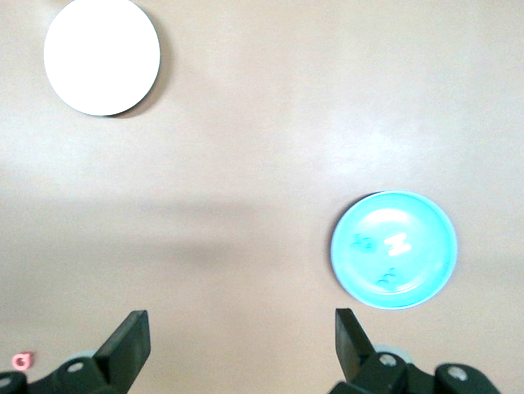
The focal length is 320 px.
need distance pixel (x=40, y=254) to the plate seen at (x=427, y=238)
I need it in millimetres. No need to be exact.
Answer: about 698 millimetres
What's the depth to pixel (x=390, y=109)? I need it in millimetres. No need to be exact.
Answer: about 527 millimetres
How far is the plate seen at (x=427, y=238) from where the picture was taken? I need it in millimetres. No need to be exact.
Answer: about 529 millimetres
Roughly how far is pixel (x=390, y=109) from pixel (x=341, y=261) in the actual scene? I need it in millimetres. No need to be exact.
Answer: about 267 millimetres
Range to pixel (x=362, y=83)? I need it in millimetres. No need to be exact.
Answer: about 527 millimetres
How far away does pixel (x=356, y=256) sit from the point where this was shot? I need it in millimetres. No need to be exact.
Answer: about 540 millimetres
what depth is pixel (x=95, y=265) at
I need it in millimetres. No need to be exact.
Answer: about 582 millimetres
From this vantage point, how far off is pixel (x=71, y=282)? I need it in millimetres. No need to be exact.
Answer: about 588 millimetres
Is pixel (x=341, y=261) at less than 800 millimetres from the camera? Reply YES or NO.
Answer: YES
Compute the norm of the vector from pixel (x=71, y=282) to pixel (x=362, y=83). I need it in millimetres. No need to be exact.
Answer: about 635 millimetres
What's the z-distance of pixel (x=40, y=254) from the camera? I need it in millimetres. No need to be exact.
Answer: about 588 millimetres
